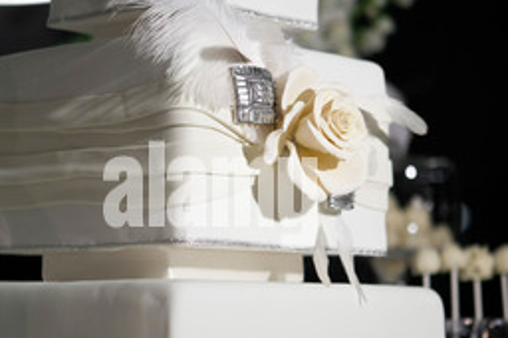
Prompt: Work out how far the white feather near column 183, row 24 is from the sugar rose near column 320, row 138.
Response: 0.16 m

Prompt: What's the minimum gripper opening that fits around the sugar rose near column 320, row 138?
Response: 0.10 m

